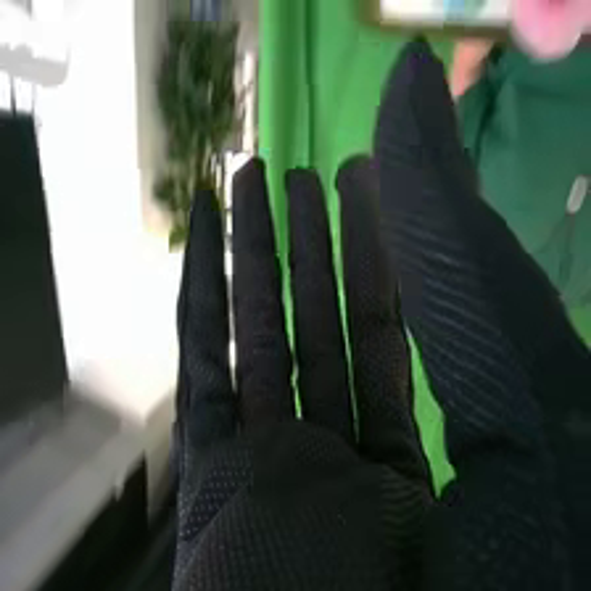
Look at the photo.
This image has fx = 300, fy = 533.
Prompt: How far away does the point at (114,333) sit from the point where this was shot, in metres?
Response: It's roughly 2.92 m from the lens.

Prompt: Can you measure the point at (114,333) to the point at (138,167), in metres?
Response: Roughly 0.98 m in a straight line.

Prompt: Tell me the distance between the camera and the point at (193,72). Give it in metres.
Response: Maybe 2.70 m.

Prompt: Depth reading at the point at (138,167), in metres?
Response: Close to 2.62 m.

